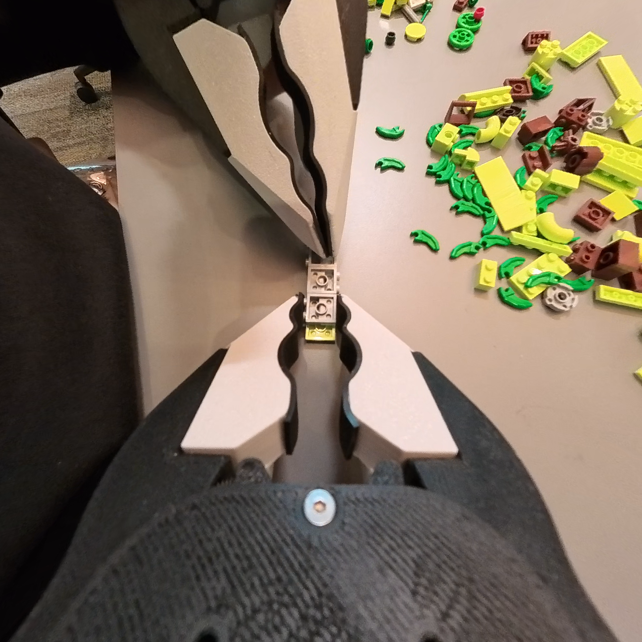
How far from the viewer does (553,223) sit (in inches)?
6.10

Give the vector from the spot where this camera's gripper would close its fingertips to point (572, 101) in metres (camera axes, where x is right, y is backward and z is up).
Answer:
(0.176, -0.036, 0.139)

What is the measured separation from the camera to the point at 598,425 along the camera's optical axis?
0.446 ft

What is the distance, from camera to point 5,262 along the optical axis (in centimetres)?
12.3

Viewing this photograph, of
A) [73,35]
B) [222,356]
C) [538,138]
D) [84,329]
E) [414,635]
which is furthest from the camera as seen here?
[73,35]

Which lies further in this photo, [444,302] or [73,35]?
[73,35]

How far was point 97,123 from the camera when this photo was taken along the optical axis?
41.66 inches

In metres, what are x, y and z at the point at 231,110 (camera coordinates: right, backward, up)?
(-0.037, -0.111, 0.087)

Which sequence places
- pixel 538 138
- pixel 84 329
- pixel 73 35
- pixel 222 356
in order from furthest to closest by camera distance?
pixel 73 35
pixel 538 138
pixel 84 329
pixel 222 356

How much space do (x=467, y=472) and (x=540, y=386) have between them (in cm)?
11.7

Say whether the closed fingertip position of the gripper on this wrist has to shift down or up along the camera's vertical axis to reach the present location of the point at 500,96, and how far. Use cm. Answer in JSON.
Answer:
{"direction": "up", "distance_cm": 14.1}

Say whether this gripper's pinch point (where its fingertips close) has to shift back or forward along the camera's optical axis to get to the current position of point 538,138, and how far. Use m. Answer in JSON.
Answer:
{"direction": "forward", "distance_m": 0.028}

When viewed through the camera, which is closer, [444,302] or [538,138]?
[444,302]

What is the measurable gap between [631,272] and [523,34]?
0.21 m

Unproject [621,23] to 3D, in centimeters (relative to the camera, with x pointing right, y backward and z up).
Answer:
(23.6, -21.2, 23.4)

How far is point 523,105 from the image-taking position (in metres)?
0.19

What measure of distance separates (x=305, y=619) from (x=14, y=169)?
230mm

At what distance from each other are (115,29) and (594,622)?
1.168 feet

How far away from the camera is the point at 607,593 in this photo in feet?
0.39

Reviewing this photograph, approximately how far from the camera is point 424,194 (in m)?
0.17

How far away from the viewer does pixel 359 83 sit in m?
0.12

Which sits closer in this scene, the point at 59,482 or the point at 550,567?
the point at 550,567

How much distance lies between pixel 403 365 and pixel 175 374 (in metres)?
0.12

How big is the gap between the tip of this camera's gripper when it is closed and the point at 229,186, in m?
0.10

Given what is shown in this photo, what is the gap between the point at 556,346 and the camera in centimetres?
14.7

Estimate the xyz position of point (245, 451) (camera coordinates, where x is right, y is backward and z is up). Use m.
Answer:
(-0.018, -0.064, -0.031)
